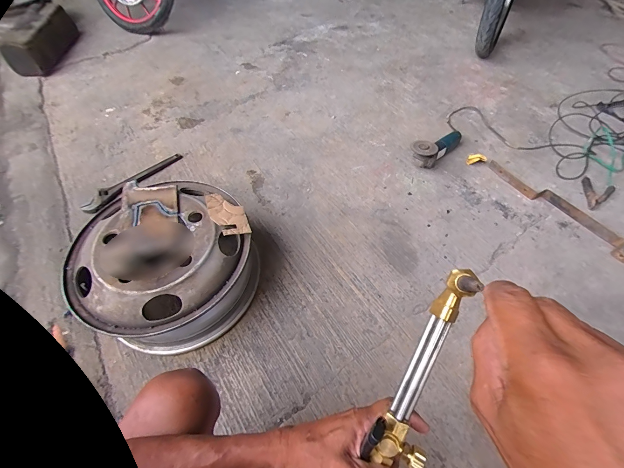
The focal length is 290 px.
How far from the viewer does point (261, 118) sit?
1376mm

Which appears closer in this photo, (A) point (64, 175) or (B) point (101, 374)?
(B) point (101, 374)

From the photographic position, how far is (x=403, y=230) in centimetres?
97.3

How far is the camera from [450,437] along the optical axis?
2.116ft

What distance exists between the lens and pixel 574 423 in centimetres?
12.0

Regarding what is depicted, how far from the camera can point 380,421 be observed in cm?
27.7

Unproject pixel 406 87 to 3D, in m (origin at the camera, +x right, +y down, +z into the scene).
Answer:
(0.489, -0.757, 1.521)

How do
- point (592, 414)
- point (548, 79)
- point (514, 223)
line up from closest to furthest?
point (592, 414) < point (514, 223) < point (548, 79)

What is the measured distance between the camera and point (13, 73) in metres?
1.645

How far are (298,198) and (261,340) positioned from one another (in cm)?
51.3

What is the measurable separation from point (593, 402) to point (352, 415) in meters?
0.242

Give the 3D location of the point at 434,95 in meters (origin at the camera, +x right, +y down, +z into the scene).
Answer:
(0.621, -0.701, 1.484)

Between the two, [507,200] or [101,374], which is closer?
[101,374]

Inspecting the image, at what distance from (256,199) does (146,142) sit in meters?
0.601

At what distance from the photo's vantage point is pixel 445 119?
136.6cm

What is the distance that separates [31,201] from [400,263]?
1300mm

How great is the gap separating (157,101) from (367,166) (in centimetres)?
110.4

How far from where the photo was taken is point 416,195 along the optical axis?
1.072 meters

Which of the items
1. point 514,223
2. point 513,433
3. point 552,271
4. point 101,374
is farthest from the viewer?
point 514,223

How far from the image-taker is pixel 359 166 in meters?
1.165

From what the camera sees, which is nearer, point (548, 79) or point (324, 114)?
point (324, 114)

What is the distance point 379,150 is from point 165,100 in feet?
3.555

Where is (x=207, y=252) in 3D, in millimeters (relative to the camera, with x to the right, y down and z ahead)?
(-241, 43, 680)
